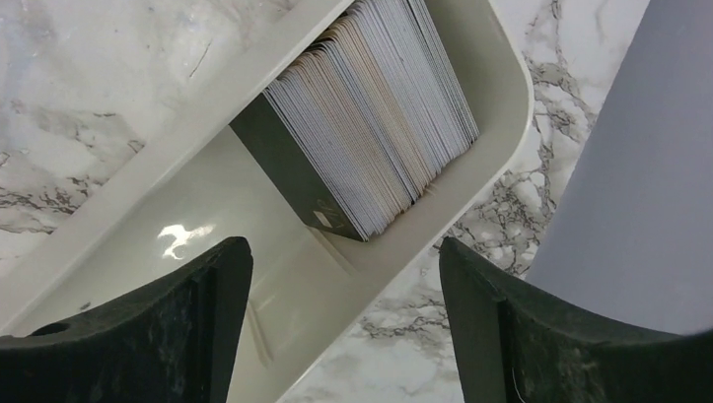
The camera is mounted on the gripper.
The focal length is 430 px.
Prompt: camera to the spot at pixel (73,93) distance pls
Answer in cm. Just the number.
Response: 17.9

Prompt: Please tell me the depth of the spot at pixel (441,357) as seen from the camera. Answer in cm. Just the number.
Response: 33.2

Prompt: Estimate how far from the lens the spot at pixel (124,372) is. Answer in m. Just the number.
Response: 0.070

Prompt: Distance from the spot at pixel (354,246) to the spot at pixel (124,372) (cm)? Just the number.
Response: 14.4

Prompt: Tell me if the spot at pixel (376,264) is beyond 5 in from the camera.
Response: yes

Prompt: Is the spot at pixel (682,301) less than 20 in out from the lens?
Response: yes

